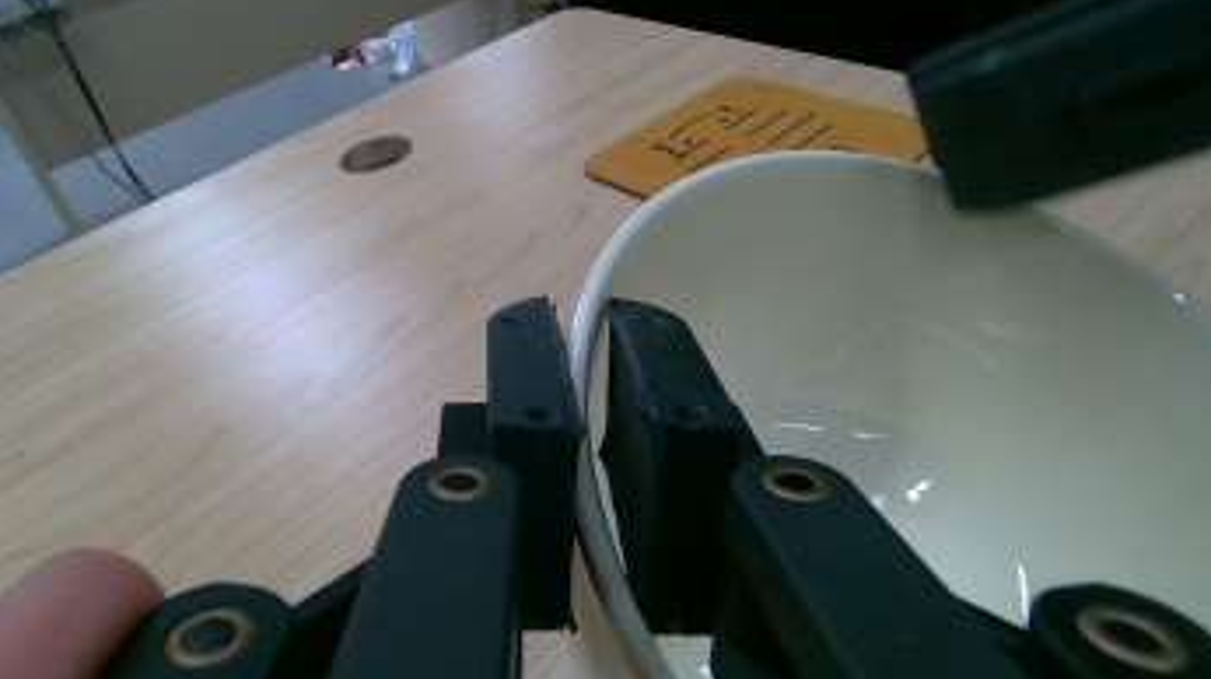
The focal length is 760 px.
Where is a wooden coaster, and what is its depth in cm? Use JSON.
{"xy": [754, 117], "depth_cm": 43.6}
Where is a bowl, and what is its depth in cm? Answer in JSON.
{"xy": [953, 351], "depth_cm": 17.4}
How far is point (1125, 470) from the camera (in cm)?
15.1
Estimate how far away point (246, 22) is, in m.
1.518
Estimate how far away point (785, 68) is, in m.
0.483
